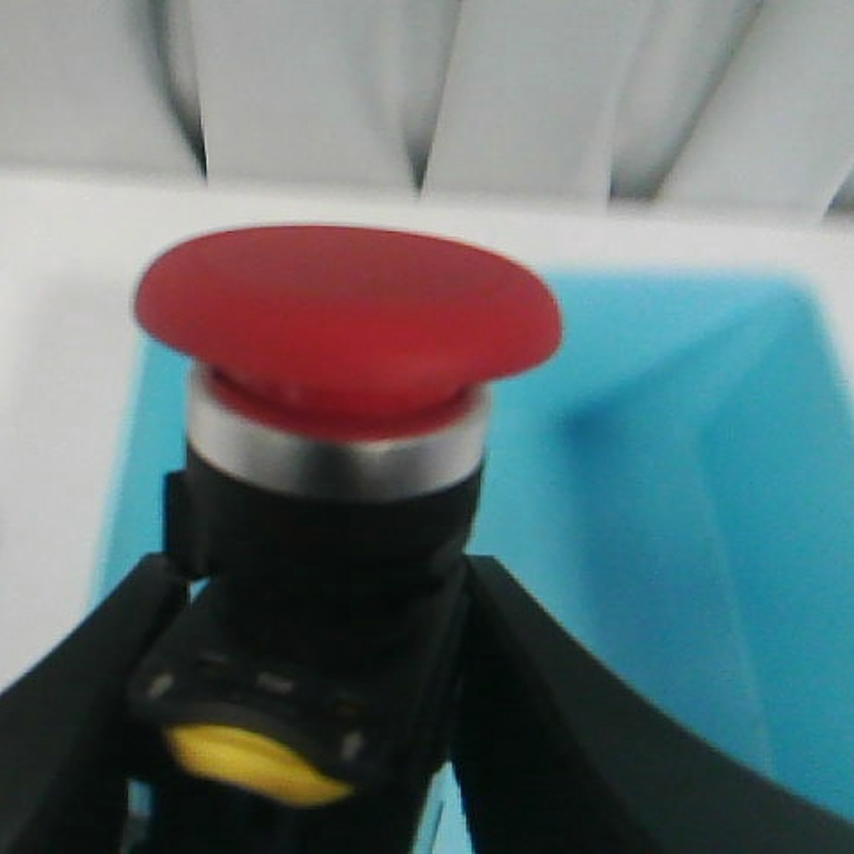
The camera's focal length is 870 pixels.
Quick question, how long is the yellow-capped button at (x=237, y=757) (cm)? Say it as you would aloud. Two centimetres
